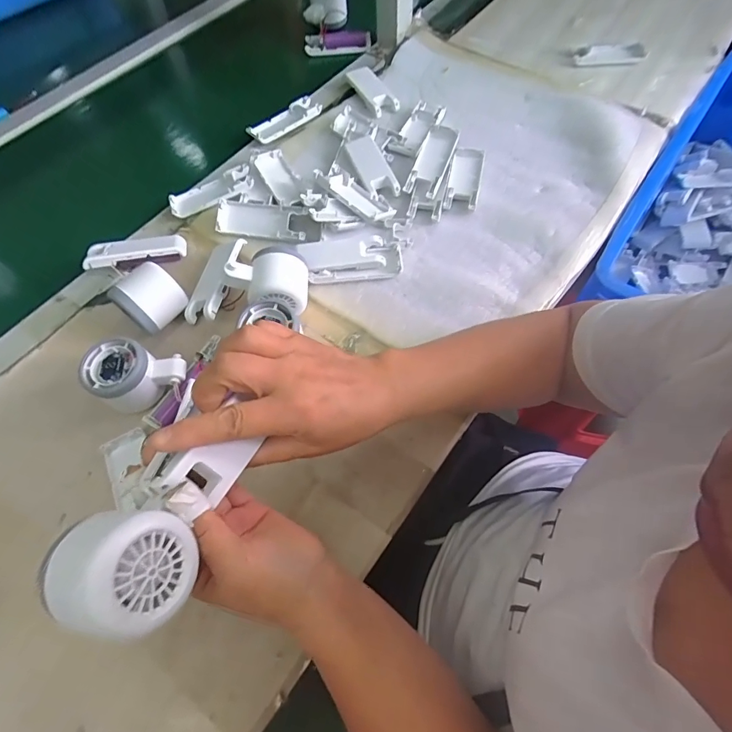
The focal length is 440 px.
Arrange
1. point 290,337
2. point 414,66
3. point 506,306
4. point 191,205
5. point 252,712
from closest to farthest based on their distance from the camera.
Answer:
point 290,337
point 252,712
point 506,306
point 191,205
point 414,66

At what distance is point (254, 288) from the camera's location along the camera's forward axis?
41.5cm

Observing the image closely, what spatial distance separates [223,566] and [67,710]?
7.98 inches

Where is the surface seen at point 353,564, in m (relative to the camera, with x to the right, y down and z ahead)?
(-0.010, 0.159, 0.352)

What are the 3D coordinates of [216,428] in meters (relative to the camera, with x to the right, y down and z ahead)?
(-0.084, 0.035, 0.246)

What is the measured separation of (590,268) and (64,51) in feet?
3.523

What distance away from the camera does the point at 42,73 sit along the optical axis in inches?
34.21

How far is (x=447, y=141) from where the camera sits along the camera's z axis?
1.804 feet

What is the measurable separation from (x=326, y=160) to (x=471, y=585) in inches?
19.94

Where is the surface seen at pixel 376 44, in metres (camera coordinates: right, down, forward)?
(0.016, -0.504, 0.688)

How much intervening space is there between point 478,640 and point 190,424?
30.1cm

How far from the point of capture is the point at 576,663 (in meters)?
0.230

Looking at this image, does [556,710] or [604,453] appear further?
[604,453]

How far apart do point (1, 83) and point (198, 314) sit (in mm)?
799

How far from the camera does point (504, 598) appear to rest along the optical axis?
14.37 inches

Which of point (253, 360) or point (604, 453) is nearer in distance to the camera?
point (253, 360)

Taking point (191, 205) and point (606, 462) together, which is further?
point (191, 205)

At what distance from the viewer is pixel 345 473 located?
381mm

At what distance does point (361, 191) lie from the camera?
523 millimetres

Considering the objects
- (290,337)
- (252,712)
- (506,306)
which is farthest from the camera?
(506,306)

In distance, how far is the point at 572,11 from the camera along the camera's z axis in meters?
0.741

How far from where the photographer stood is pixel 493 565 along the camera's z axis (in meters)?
0.384

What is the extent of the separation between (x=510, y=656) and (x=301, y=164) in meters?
0.539
